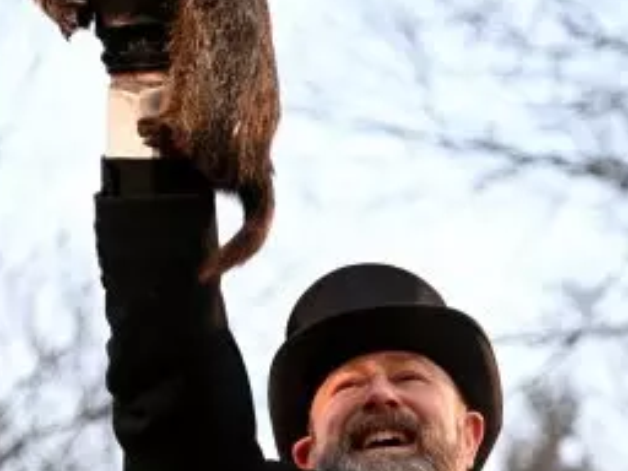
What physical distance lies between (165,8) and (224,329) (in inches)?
16.9

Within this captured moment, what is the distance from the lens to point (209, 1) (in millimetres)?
2661

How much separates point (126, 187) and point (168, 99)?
13cm

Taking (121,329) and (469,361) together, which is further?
(469,361)

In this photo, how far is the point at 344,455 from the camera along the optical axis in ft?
10.9

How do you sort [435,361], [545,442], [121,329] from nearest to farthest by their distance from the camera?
[121,329] → [435,361] → [545,442]

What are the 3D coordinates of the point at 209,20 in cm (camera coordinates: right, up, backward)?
(-13, 28, -265)

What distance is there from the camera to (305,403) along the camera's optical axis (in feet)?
11.7

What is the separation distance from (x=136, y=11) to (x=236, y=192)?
272mm

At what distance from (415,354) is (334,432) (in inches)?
8.6

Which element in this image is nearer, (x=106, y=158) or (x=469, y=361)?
(x=106, y=158)

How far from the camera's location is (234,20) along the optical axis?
8.78ft

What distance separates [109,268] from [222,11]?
0.36m

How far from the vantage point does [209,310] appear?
2671mm

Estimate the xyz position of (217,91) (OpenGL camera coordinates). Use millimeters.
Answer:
(-123, 182, -2613)

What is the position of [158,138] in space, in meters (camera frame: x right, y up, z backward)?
(-0.20, 0.12, -2.63)

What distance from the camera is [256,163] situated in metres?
2.68

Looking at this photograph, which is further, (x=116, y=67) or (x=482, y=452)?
(x=482, y=452)

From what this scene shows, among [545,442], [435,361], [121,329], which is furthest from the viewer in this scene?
[545,442]

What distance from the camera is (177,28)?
266cm

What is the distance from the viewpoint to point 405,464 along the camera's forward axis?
327 cm

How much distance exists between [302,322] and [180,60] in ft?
3.33

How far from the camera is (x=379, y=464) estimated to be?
328 cm
